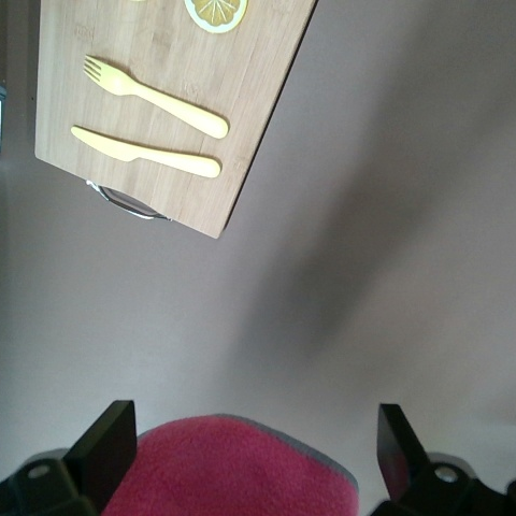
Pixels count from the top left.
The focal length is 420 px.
Relative to the gripper, is the wooden board located at (231,72) on the left? (yes/no)

yes

In end-effector terms, how much left/right and up/down until the tool tip points at the crimson-pink cloth located at (206,464) (meters)? Round it.

0.02 m to the left, 0.03 m down

Need the vertical delta between the gripper's pointing axis and the wooden board located at (231,72) in tool coordinates. I need it in meters. Round it.

0.21 m up

Quick check: fingertips to the wooden board located at (231,72), along the approach axis, how far (meters)? Round it.

roughly 0.27 m

